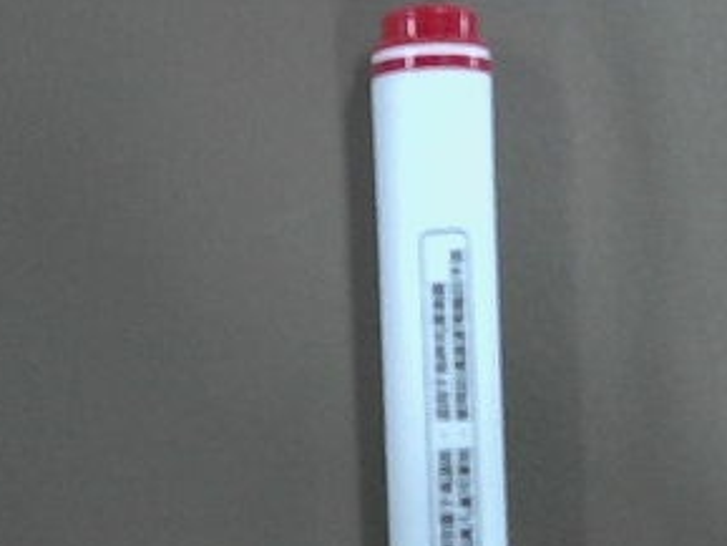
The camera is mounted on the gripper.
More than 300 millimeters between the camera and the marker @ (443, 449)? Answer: No.
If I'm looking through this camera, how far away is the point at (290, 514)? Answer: 160 millimeters.
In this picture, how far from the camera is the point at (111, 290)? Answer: 160 millimeters.
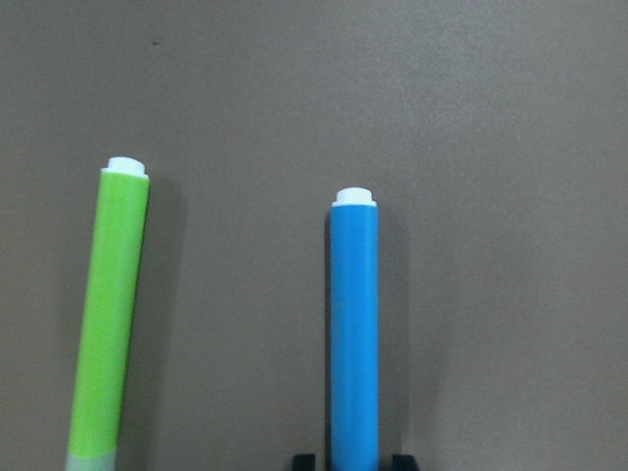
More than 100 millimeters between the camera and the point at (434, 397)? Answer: Yes.
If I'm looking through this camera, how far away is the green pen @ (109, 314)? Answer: 146 millimeters.
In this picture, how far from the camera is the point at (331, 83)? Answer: 160 millimeters.
